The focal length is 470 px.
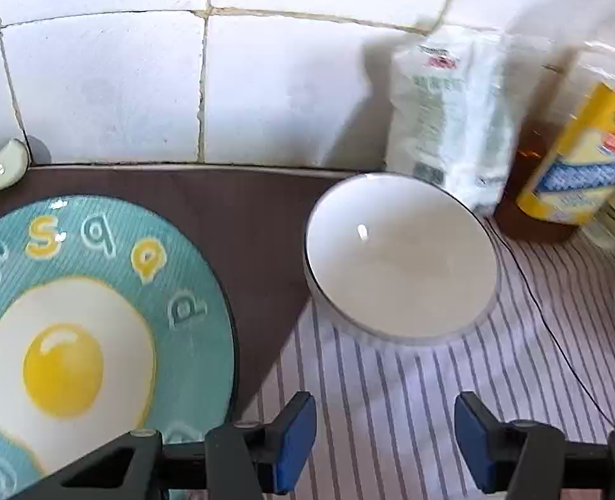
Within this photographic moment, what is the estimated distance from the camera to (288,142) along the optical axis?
0.334 meters

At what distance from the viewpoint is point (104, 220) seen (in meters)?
0.275

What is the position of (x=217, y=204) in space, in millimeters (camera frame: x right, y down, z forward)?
(-63, -32, 328)

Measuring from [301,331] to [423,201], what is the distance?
0.357 feet

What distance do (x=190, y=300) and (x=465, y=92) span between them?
21.0cm

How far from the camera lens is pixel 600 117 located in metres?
0.245

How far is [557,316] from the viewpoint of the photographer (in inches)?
12.60

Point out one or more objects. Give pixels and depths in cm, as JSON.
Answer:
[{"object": "tiled wall", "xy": [123, 61], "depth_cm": 27.0}, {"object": "striped cloth", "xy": [426, 383], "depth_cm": 27.2}, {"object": "yellow-labelled bottle", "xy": [597, 149], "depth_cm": 26.8}, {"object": "white bag", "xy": [451, 112], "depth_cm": 28.6}, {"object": "fried-egg design", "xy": [66, 345], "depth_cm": 25.0}]

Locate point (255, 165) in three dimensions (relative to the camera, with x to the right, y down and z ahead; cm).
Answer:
(-4.0, -6.3, 35.4)

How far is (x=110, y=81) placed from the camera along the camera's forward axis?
28.0 centimetres

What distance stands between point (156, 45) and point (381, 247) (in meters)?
0.188

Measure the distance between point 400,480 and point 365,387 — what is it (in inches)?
2.25

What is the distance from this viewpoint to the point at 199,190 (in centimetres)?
33.3

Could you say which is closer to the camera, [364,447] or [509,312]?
[364,447]

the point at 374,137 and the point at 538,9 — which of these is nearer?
the point at 538,9

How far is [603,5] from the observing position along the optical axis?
0.761ft

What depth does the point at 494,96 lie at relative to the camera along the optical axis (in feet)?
0.952

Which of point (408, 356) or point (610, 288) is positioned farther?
point (610, 288)
